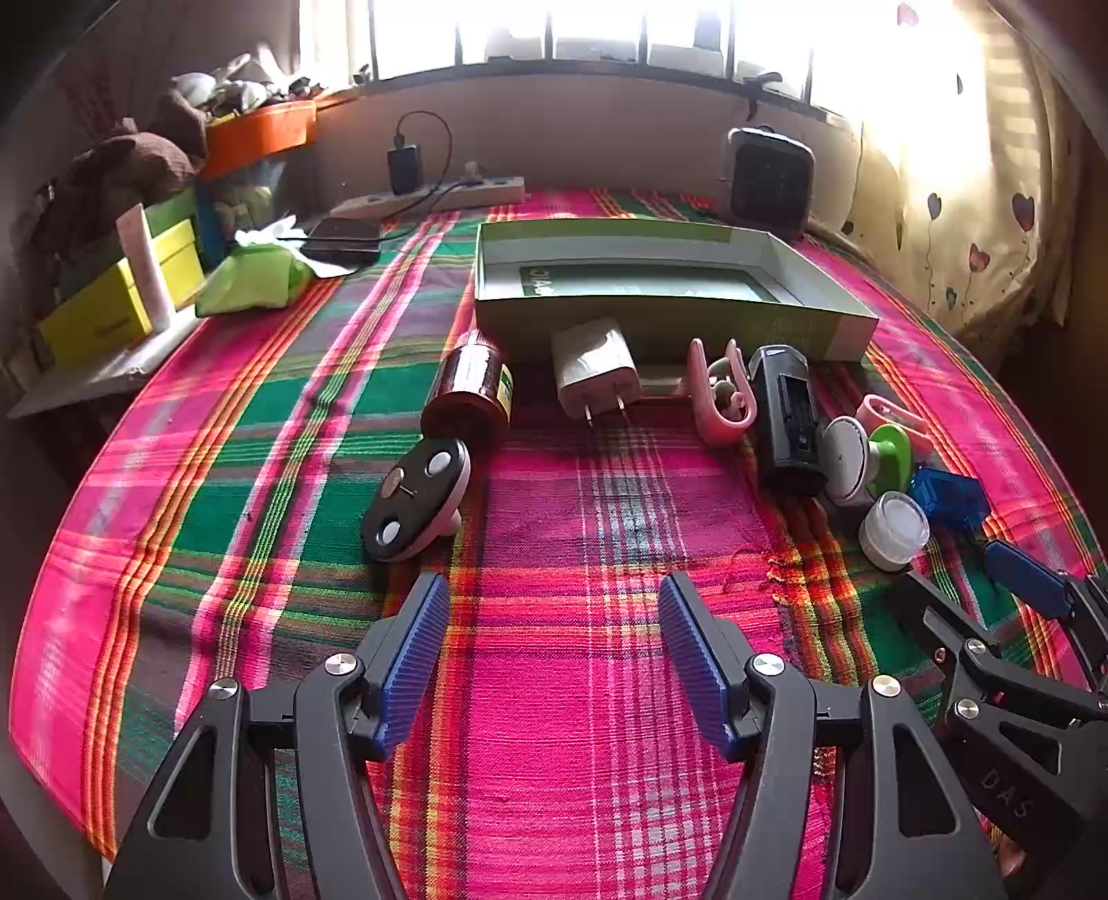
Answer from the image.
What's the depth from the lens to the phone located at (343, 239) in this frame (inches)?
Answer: About 12.2 inches.
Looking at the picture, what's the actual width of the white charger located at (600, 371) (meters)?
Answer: It measures about 0.032 meters.
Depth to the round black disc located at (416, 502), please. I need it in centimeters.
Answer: Estimated at 12.4 centimeters.
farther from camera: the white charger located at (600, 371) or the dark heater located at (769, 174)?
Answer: The dark heater is the more distant one.
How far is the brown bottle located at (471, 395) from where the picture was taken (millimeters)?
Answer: 139 millimeters from the camera.
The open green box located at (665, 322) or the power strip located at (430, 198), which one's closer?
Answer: I'd say the open green box.
